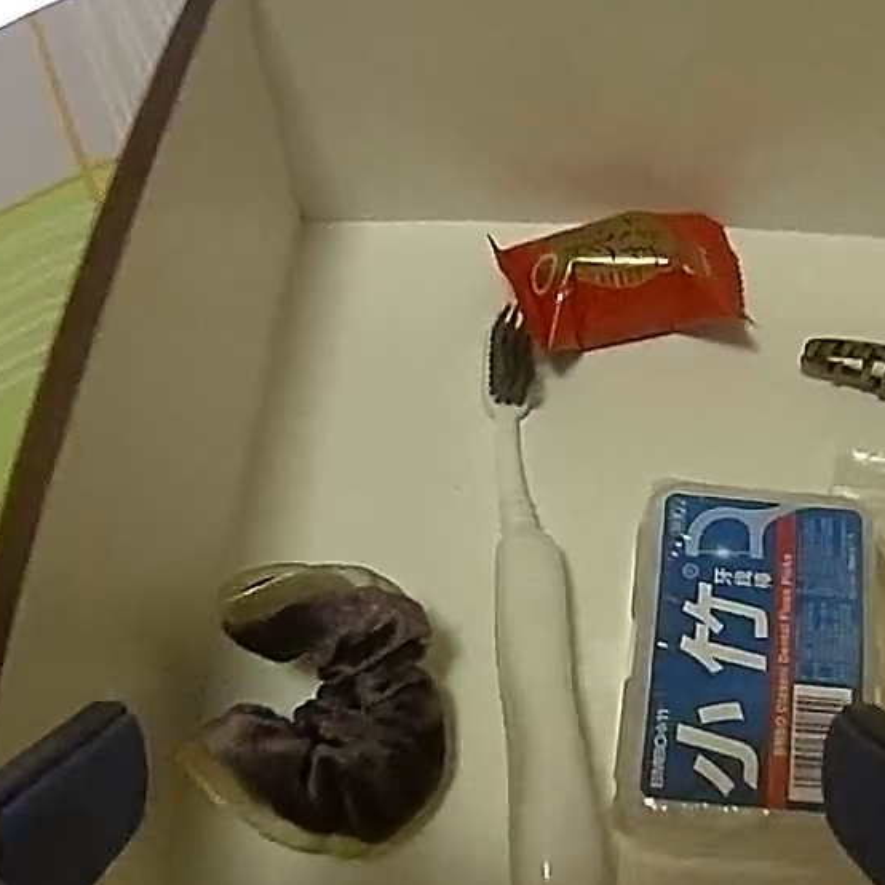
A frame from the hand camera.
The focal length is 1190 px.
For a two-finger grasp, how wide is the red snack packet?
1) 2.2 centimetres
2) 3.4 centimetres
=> 2) 3.4 centimetres
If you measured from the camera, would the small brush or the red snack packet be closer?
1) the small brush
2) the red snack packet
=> 1) the small brush
